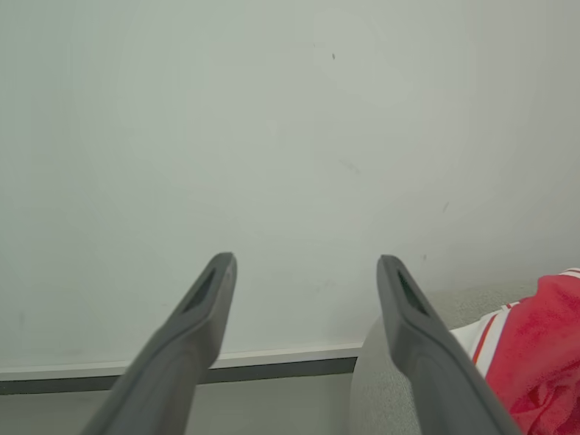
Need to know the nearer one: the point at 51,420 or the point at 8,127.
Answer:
the point at 8,127
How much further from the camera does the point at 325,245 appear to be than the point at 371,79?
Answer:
3.9 inches, approximately.
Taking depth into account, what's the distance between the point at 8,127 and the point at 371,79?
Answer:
Best guess: 21.8 inches.
